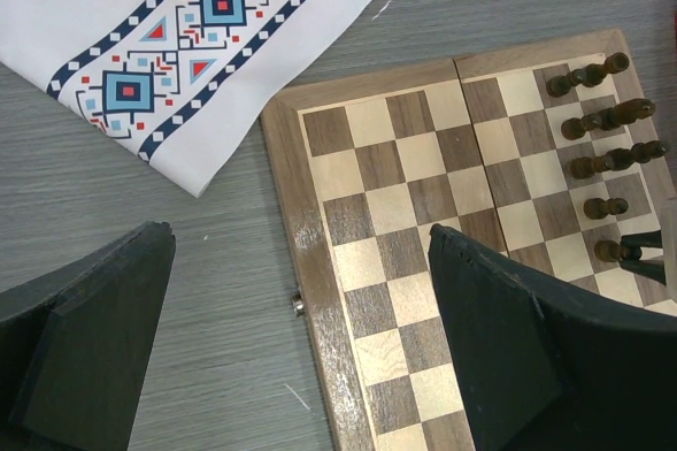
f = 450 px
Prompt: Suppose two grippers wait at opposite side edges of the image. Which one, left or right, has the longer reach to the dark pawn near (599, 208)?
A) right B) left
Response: B

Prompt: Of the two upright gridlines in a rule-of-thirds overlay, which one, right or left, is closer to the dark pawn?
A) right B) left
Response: A

